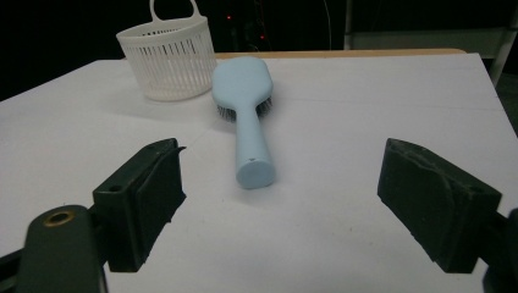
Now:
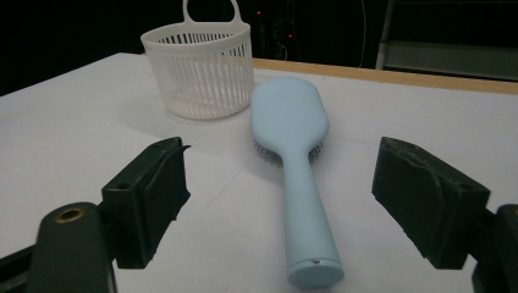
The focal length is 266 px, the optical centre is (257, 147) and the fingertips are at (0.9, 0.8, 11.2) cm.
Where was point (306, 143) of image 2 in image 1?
[253, 98]
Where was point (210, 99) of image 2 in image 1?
[182, 85]
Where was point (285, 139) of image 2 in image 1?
[237, 97]
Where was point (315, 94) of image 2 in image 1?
[263, 65]
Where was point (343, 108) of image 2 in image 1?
[292, 78]
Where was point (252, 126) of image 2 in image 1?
[213, 94]
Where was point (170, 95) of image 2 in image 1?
[148, 86]
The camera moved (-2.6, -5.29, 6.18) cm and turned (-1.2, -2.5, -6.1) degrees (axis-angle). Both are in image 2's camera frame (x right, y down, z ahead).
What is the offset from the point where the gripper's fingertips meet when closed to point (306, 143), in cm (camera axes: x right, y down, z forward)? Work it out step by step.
Same point in image 1: (253, 98)
Lens distortion: small
Corrected for the turn = (253, 98) rotated by (1.2, 2.5, 6.1) degrees = (270, 93)
Shift in y = 93 - 143 = -50 px
Pixels from centre = 93 - 147 = -54 px
Depth = (focal length * move down - pixels from centre * move ahead) / shift = (266 * (-5.29) - (-54) * 6.18) / (-50) = (-1407.14 - (-333.72)) / (-50) = -1073.42 / (-50) = 21.5 cm
Right of the camera = (x - centre x) * depth / focal length = (306 - 257) * 21.5 / 266 = 4.0 cm
Down from the camera = (y - centre y) * depth / focal length = (143 - 147) * 21.5 / 266 = -0.3 cm
Offset = (right, down, depth) - fingertips = (4.0, -0.3, 21.5) - (0.9, 0.8, 11.2) = (3.1, -1.1, 10.3) cm
Would closing now pinch that exact spot? no
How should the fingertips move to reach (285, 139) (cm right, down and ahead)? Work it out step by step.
Same point in image 1: (237, 97)
Lens distortion: small
Corrected for the turn = (237, 97) rotated by (1.2, 2.5, 6.1) degrees = (254, 90)
Shift in y = 90 - 139 = -49 px
Pixels from centre = 90 - 147 = -57 px
Depth = (focal length * move down - pixels from centre * move ahead) / shift = (266 * (-5.29) - (-57) * 6.18) / (-49) = (-1407.14 - (-352.26)) / (-49) = -1054.88 / (-49) = 21.5 cm
Right of the camera = (x - centre x) * depth / focal length = (285 - 257) * 21.5 / 266 = 2.3 cm
Down from the camera = (y - centre y) * depth / focal length = (139 - 147) * 21.5 / 266 = -0.6 cm
Offset = (right, down, depth) - fingertips = (2.3, -0.6, 21.5) - (0.9, 0.8, 11.2) = (1.4, -1.4, 10.3) cm
Would closing now pinch that exact spot? no
